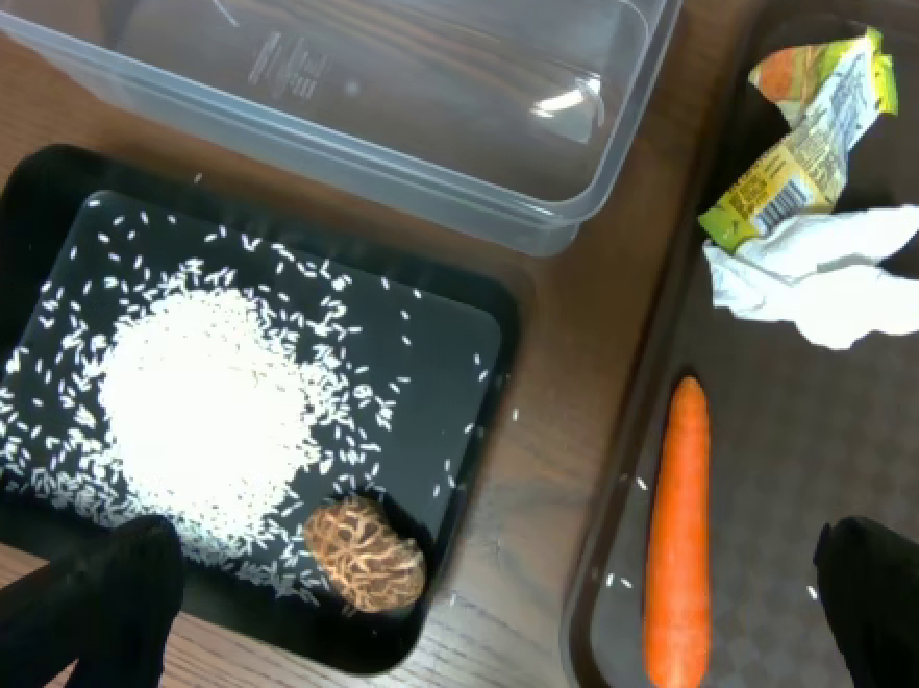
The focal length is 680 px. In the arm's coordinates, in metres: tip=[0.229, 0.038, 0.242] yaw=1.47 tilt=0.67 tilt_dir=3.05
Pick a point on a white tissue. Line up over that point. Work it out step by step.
White tissue: at (803, 278)
Where the gripper would land: (509, 485)
Offset right in the image ~ 0.142 m
Offset up in the image ~ 0.099 m
Image right, in the arm's axes = (cos(yaw), sin(yaw)) = (cos(1.47), sin(1.47)) = (0.101, 0.995)
Image up, in the arm's axes = (-sin(yaw), cos(yaw)) = (-0.995, 0.101)
Move = offset right * image right + offset up * image up = 0.142 * (0.101, 0.995) + 0.099 * (-0.995, 0.101) = (-0.084, 0.151) m
Target = tip + move = (0.229, 0.038) + (-0.084, 0.151) = (0.145, 0.189) m
Distance to move = sqrt((-0.084)**2 + 0.151**2) = 0.173 m
Already lined up (within 0.02 m)? 0.173 >= 0.02, so no
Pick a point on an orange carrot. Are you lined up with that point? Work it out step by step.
Orange carrot: at (678, 626)
Where the gripper would land: (509, 485)
Offset right in the image ~ 0.075 m
Offset up in the image ~ -0.061 m
Image right, in the arm's axes = (cos(yaw), sin(yaw)) = (cos(1.47), sin(1.47)) = (0.101, 0.995)
Image up, in the arm's axes = (-sin(yaw), cos(yaw)) = (-0.995, 0.101)
Move = offset right * image right + offset up * image up = 0.075 * (0.101, 0.995) + (-0.061) * (-0.995, 0.101) = (0.068, 0.068) m
Target = tip + move = (0.229, 0.038) + (0.068, 0.068) = (0.297, 0.106) m
Distance to move = sqrt(0.068**2 + 0.068**2) = 0.096 m
Lined up (within 0.02 m)? 0.096 >= 0.02, so no
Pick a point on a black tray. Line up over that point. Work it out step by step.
Black tray: at (67, 180)
Where the gripper would land: (509, 485)
Offset right in the image ~ -0.243 m
Offset up in the image ~ 0.159 m
Image right, in the arm's axes = (cos(yaw), sin(yaw)) = (cos(1.47), sin(1.47)) = (0.101, 0.995)
Image up, in the arm's axes = (-sin(yaw), cos(yaw)) = (-0.995, 0.101)
Move = offset right * image right + offset up * image up = -0.243 * (0.101, 0.995) + 0.159 * (-0.995, 0.101) = (-0.183, -0.226) m
Target = tip + move = (0.229, 0.038) + (-0.183, -0.226) = (0.046, -0.188) m
Distance to move = sqrt((-0.183)**2 + (-0.226)**2) = 0.291 m
Already lined up (within 0.02 m)? 0.291 >= 0.02, so no
